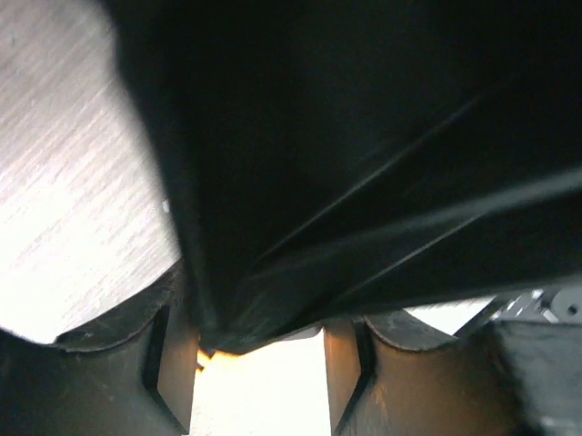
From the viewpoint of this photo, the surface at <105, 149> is 261 mm away.
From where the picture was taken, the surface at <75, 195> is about 260 mm away.
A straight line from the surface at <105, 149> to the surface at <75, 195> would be 38 mm long.
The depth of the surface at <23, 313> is 259 mm.
